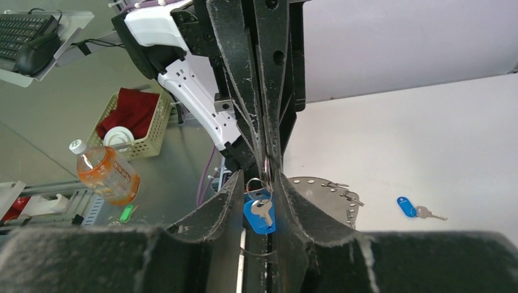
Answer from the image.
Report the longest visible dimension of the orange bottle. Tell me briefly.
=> Approximately 19.9 cm.
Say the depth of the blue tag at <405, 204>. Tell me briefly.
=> Roughly 53.0 cm from the viewpoint.
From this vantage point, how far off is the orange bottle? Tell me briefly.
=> Estimated at 61.4 cm.
